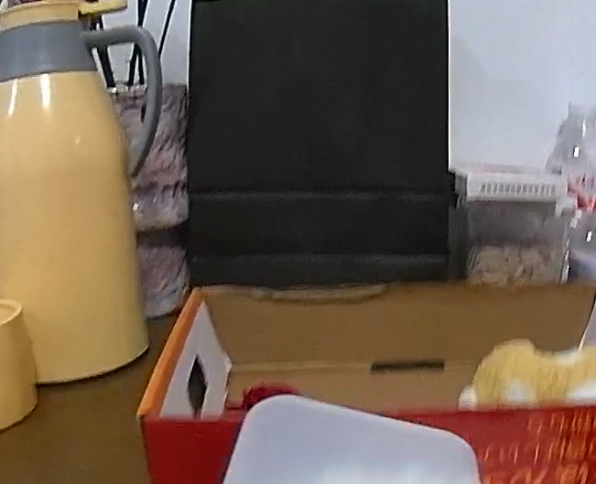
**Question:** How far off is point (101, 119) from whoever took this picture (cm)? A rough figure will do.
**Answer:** 54

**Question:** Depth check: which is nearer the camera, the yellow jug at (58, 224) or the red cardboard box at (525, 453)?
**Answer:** red cardboard box

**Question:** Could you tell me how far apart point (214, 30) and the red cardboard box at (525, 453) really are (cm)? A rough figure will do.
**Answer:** 51

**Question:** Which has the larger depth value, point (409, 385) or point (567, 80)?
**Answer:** point (567, 80)

